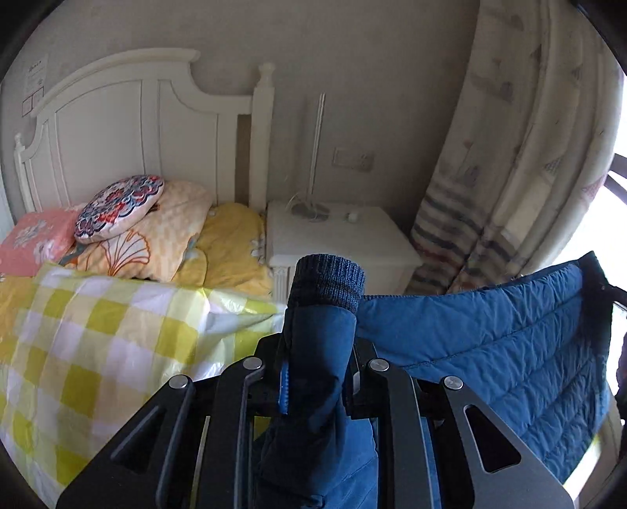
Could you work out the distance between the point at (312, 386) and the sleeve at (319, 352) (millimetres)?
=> about 13 mm
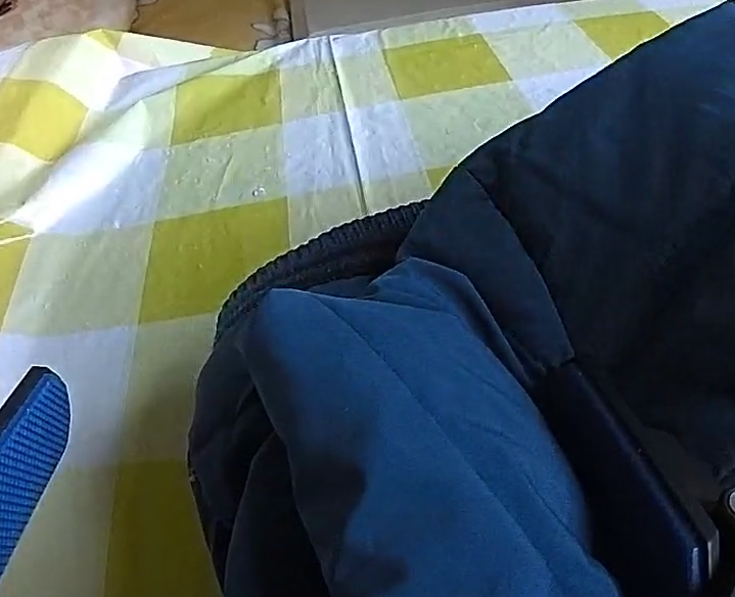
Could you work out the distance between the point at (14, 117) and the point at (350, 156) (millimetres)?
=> about 178 mm
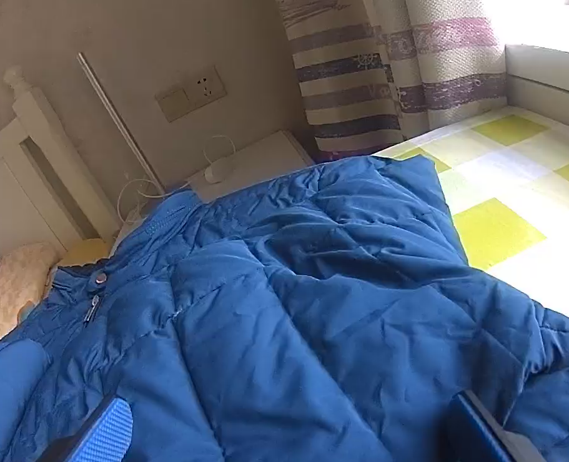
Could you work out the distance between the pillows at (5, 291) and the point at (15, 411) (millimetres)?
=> about 843 mm
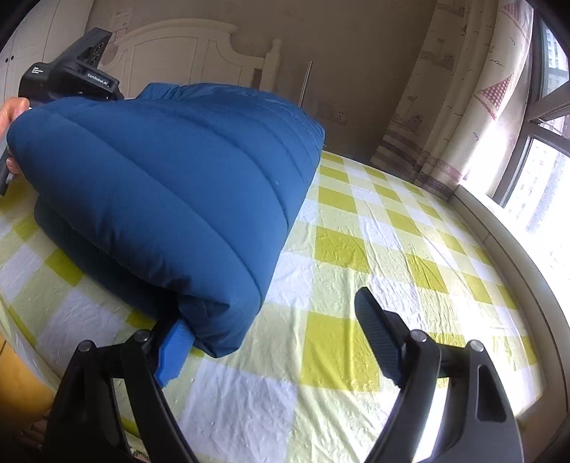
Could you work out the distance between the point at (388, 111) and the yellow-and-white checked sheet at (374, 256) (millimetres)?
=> about 1169 mm
